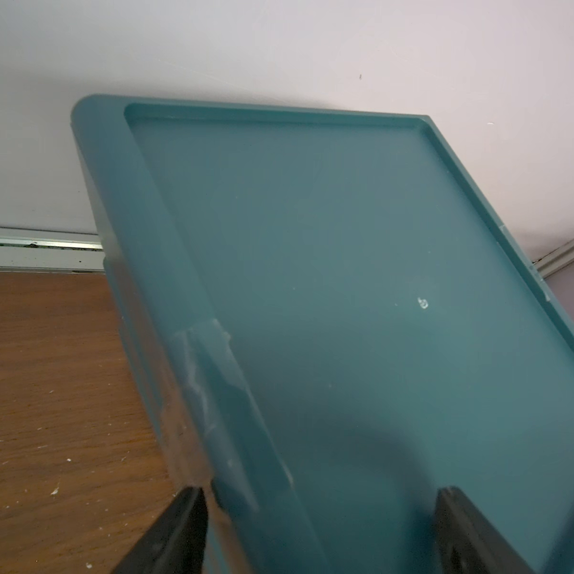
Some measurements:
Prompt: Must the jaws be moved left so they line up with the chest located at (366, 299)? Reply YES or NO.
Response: NO

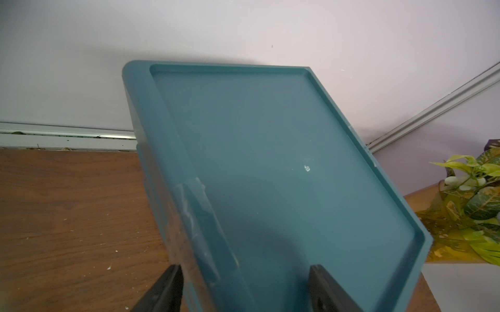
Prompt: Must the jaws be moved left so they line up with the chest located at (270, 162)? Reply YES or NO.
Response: NO

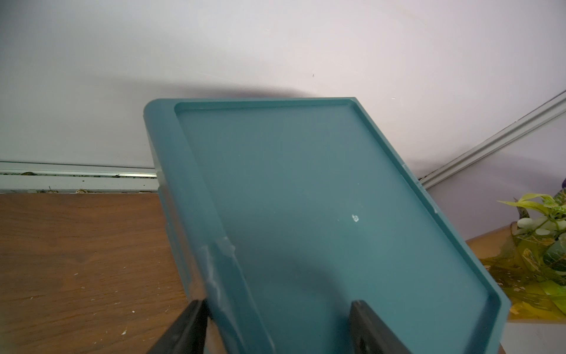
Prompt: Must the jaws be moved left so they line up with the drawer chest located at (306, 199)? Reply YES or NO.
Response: NO

